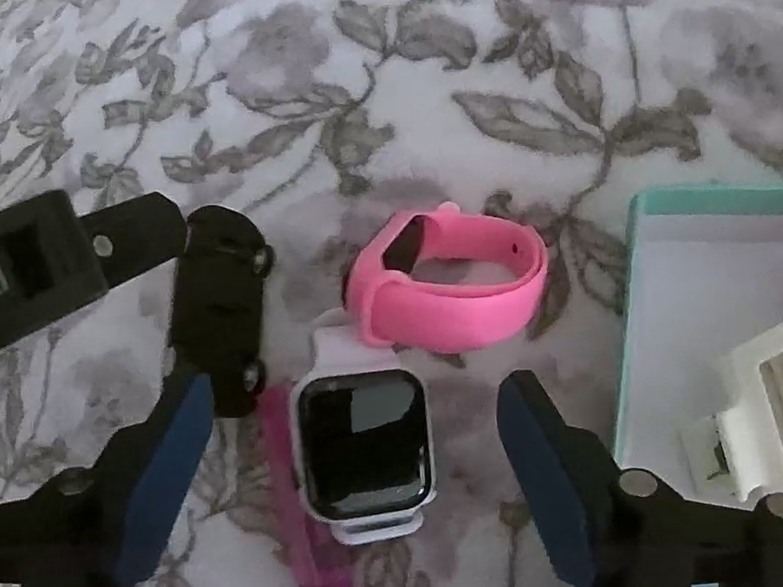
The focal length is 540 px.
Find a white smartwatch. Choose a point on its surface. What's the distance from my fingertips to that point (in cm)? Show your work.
Where the fingertips would meet: at (353, 382), depth ≈ 12.9 cm
White smartwatch: at (362, 416), depth ≈ 12.4 cm
Ahead = object depth − fingertip depth = 12.4 − 12.9 = -0.5 cm
Right of the fingertips ≈ 0.2 cm
Down from the fingertips ≈ 0.7 cm
Straight-line distance = √(ahead² + right² + down²) = √((-0.5)² + 0.2² + 0.7²) = 0.9 cm
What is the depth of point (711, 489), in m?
0.114
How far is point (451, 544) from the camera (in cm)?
13.8
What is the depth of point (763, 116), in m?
0.151
